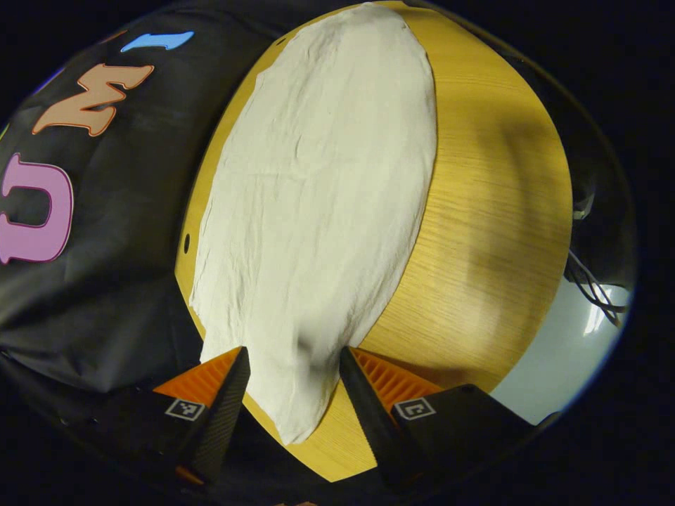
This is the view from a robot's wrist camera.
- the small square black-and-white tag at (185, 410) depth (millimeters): 49
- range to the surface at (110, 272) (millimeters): 352
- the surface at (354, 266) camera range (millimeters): 142
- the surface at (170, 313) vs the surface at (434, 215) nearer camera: surface at (434, 215)
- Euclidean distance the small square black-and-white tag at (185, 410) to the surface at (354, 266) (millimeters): 126
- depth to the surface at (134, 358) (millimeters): 375
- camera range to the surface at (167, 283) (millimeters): 524
